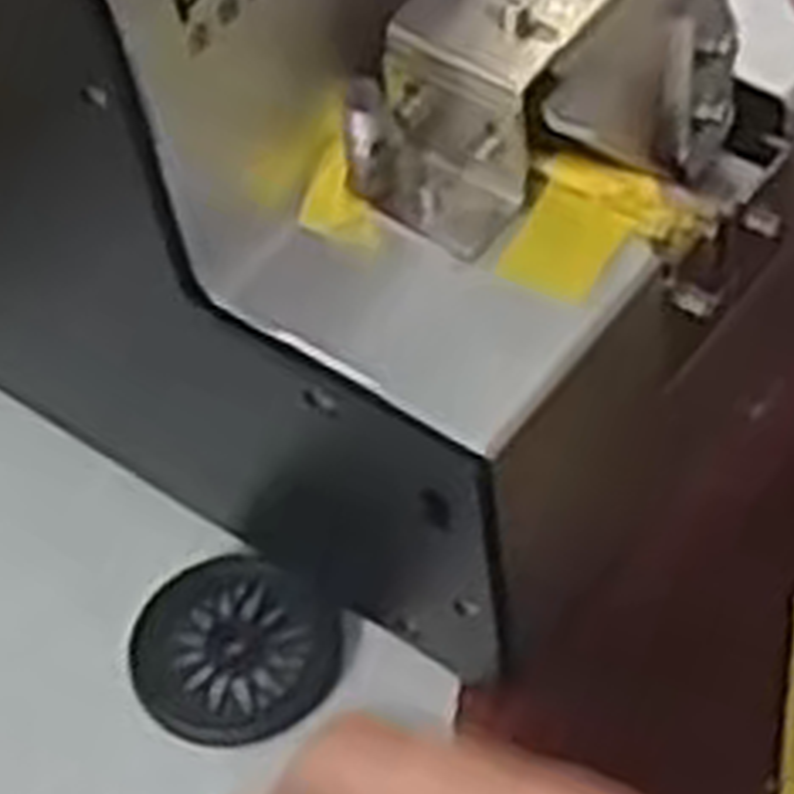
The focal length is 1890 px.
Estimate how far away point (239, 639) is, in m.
0.34
